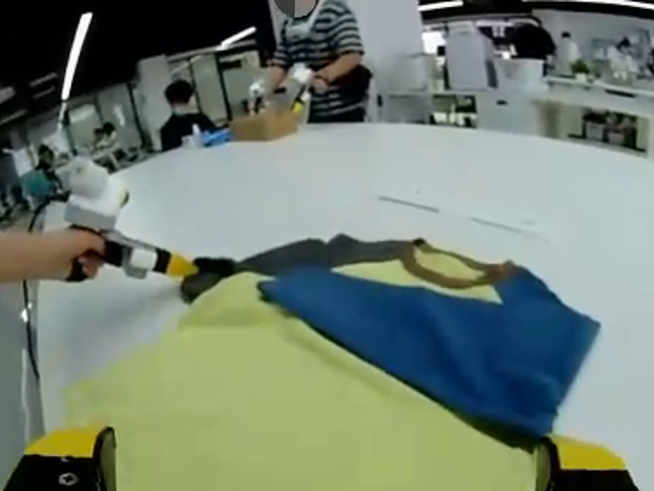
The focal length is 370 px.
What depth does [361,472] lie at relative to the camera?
0.637ft

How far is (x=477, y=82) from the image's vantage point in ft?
7.169

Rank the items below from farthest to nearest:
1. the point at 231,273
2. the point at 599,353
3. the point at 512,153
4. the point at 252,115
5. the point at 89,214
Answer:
the point at 252,115
the point at 512,153
the point at 231,273
the point at 89,214
the point at 599,353

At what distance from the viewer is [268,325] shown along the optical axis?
34.2 centimetres

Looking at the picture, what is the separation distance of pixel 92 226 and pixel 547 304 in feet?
1.554

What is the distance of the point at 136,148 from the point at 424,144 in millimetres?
5079

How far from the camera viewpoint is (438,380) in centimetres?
24.6

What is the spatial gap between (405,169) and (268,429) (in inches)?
23.96

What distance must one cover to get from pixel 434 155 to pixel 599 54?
547.2 cm

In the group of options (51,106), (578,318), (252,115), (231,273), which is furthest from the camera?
(51,106)

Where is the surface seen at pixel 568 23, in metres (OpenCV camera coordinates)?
(3.664, -3.453, 3.956)

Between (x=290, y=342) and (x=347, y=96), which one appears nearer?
(x=290, y=342)

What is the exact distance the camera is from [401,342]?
28.7 centimetres

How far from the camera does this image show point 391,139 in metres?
1.003

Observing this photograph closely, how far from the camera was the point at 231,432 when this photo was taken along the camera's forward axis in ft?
0.777

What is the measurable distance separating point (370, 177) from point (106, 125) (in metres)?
5.270

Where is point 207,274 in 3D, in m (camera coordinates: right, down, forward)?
(-0.144, 0.035, 0.427)

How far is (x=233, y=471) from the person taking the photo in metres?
0.207

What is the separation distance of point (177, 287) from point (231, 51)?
532.0 cm

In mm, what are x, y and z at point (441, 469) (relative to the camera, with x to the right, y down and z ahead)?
(70, 134, 185)

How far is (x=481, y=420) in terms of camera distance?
209 mm

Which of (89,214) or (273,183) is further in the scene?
(273,183)

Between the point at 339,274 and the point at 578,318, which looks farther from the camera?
the point at 339,274
